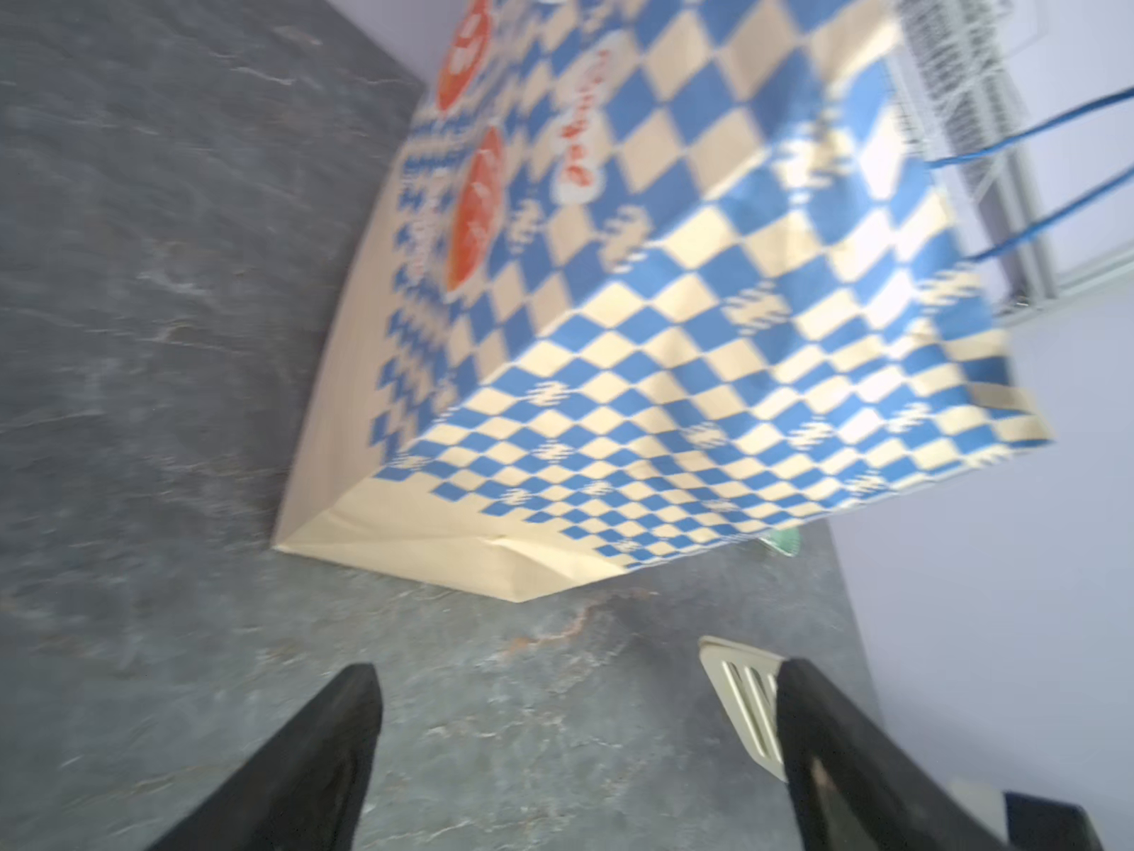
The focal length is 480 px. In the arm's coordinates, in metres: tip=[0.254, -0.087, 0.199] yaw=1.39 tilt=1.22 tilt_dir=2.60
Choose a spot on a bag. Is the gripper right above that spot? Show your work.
Bag: at (667, 344)
Going straight down, the gripper lands at: (259, 741)
Gap right in the picture ~ 0.007 m
Gap up in the picture ~ 0.072 m
Picture right, in the arm's axes = (cos(yaw), sin(yaw)) = (cos(1.39), sin(1.39)) = (0.180, 0.984)
Picture up, in the arm's axes = (-sin(yaw), cos(yaw)) = (-0.984, 0.180)
Move = gap right * picture right + gap up * picture up = 0.007 * (0.180, 0.984) + 0.072 * (-0.984, 0.180) = (-0.070, 0.020) m
New position = tip + move = (0.254, -0.087) + (-0.070, 0.020) = (0.184, -0.067) m
Length of the move = sqrt((-0.070)**2 + 0.020**2) = 0.073 m
Lined up (within 0.02 m)? 0.073 >= 0.02, so no
